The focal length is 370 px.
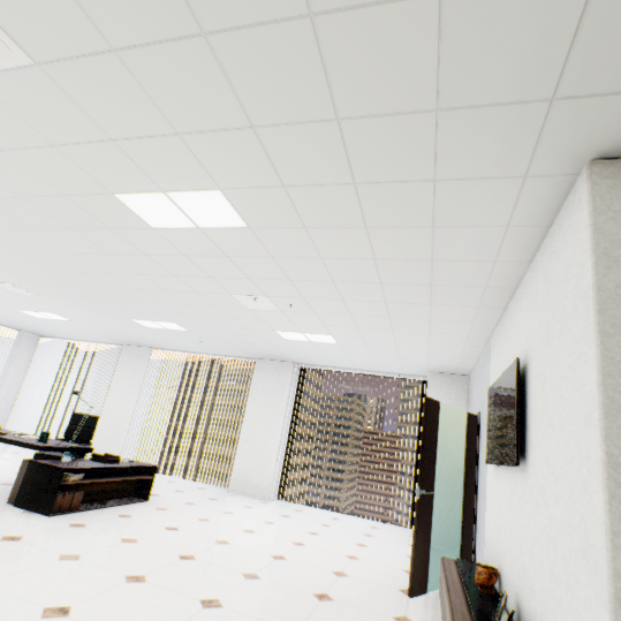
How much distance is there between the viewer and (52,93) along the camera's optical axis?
222cm

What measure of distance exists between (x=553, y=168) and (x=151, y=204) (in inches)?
113

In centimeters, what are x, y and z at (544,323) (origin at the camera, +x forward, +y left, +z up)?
(242, -158, -9)

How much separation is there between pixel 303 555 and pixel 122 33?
5.08 meters

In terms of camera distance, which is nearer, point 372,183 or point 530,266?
point 372,183

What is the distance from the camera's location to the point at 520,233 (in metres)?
2.60

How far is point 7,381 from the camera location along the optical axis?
1035 cm

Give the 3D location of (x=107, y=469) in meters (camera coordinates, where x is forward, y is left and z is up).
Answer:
(5.58, 3.06, -2.42)

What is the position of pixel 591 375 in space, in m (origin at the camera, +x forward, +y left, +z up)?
(1.63, -1.29, -0.30)

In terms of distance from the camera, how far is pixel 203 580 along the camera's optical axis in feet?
10.8

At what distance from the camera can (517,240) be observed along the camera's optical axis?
2680 millimetres

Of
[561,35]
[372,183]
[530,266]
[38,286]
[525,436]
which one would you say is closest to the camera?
[561,35]

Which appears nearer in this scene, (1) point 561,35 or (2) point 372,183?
(1) point 561,35

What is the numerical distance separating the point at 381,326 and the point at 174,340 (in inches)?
209

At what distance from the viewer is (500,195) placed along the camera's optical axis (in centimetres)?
229

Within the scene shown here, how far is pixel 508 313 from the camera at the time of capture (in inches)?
144

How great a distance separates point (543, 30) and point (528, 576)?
9.78 feet

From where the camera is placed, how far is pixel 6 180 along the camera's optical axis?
320cm

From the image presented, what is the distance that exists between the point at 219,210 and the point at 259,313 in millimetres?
2574

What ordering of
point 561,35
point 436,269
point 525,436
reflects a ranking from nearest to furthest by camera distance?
point 561,35
point 525,436
point 436,269

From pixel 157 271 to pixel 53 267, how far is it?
1.67 m

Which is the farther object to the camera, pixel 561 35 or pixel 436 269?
pixel 436 269

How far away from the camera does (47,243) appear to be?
14.2ft
